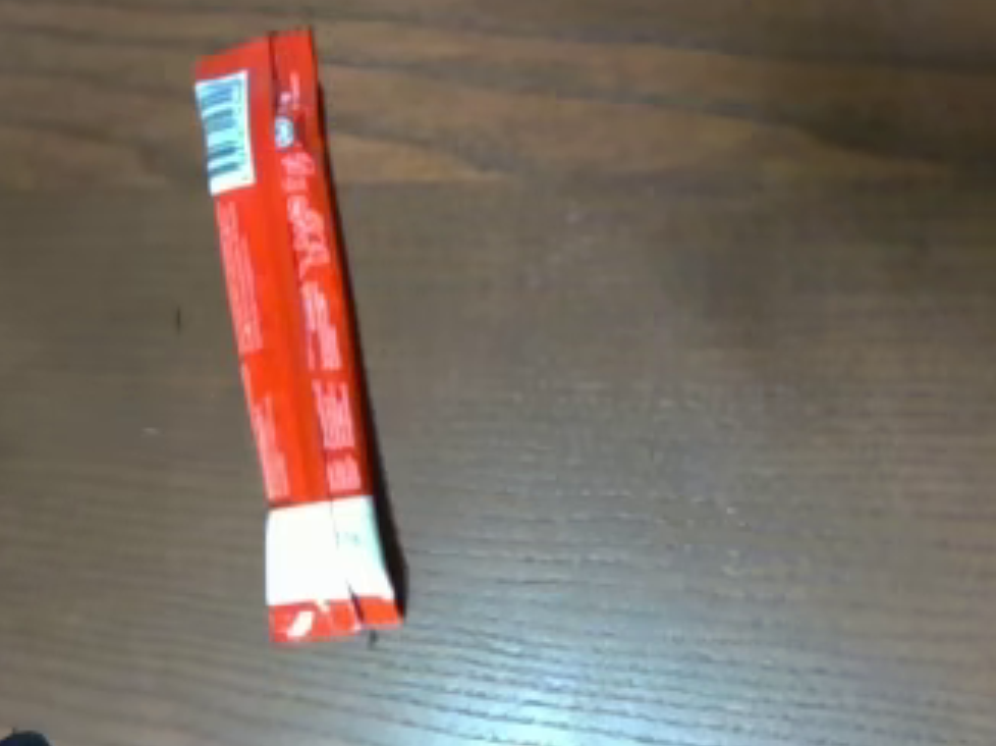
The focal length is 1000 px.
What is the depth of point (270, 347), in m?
0.26
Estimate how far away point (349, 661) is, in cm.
25.6
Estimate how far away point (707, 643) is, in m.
0.23
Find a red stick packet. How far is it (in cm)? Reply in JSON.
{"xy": [328, 579], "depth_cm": 25.3}
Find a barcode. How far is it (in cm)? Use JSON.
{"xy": [221, 93], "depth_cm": 26.1}
